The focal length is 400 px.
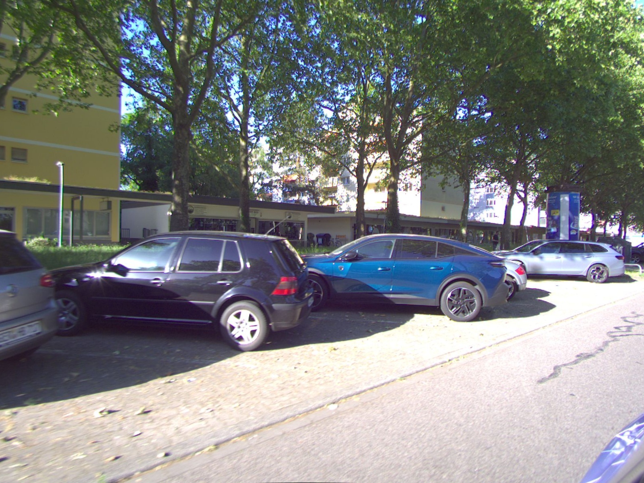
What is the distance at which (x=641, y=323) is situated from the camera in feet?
24.7

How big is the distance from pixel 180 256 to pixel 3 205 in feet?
78.2

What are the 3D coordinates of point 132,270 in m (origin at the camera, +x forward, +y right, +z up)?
(5.18, -2.49, -0.36)

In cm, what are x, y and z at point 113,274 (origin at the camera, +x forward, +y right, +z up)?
(519, -275, -42)

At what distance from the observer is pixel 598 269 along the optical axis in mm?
14656

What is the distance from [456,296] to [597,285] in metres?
8.63

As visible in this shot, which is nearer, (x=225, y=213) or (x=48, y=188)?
(x=48, y=188)

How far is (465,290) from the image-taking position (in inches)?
309

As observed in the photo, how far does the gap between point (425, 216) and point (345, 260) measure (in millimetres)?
39839

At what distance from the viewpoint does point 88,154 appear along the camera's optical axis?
2480cm

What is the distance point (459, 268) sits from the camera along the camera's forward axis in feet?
23.8

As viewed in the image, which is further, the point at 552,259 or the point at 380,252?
the point at 552,259

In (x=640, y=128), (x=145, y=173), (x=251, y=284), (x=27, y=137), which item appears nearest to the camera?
(x=251, y=284)

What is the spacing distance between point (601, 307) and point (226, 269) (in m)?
8.72

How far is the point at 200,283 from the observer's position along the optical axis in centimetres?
502

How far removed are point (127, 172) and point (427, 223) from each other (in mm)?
37423

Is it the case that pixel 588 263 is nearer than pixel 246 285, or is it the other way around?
pixel 246 285

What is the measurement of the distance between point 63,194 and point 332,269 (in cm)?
2101

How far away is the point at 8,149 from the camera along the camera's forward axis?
21965mm

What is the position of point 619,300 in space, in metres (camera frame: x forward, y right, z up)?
(10.43, 7.54, -1.44)

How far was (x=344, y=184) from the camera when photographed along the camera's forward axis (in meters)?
60.0

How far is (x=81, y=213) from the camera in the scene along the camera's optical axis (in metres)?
21.1

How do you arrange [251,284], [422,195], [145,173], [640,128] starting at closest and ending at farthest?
[251,284]
[640,128]
[145,173]
[422,195]
